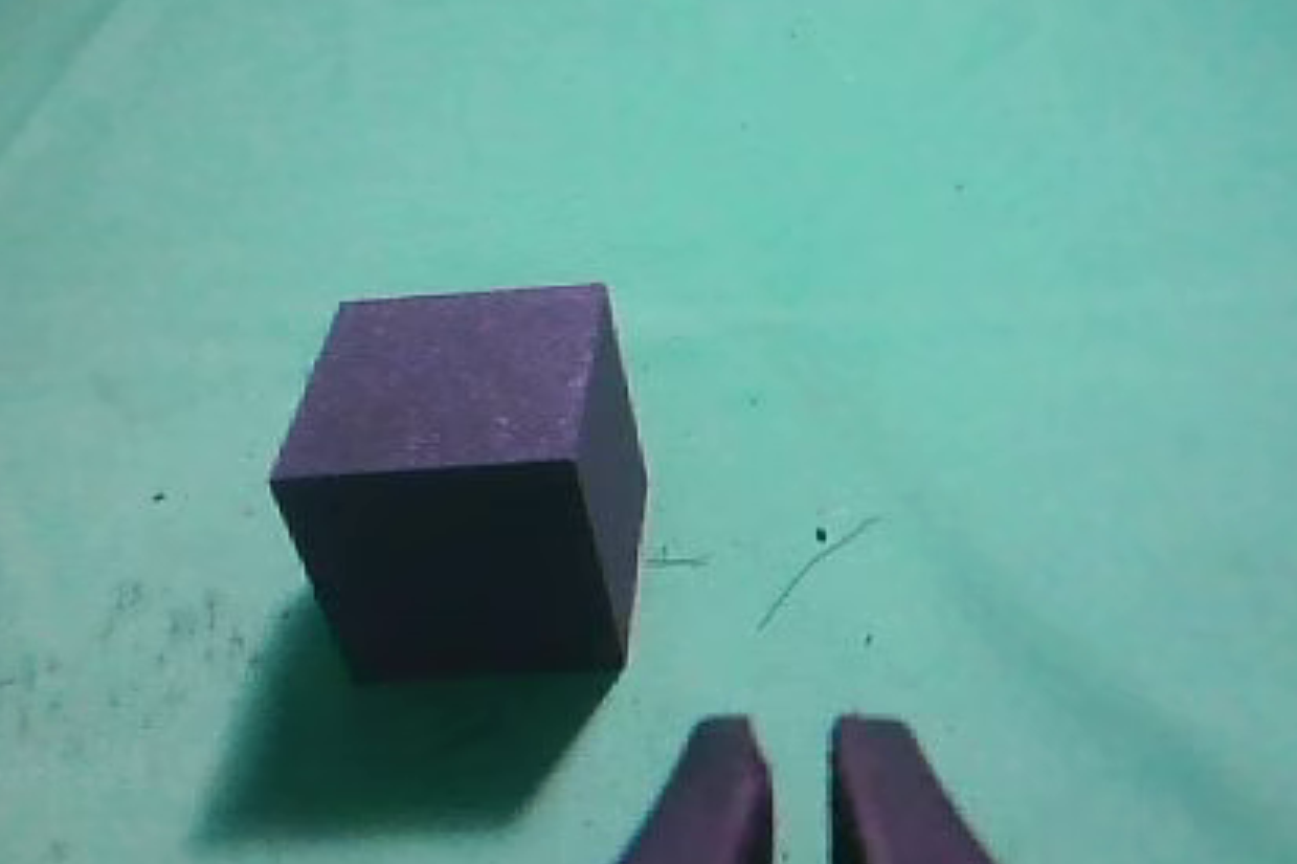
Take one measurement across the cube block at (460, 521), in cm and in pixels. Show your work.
Actual size ~ 7.7 cm
Edges: (447, 295), (470, 678)
Apparent size = sqrt((470 - 447)**2 + (678 - 295)**2) = 384 px
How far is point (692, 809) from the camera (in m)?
0.098
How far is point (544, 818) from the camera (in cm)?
28.3
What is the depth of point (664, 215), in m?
0.444
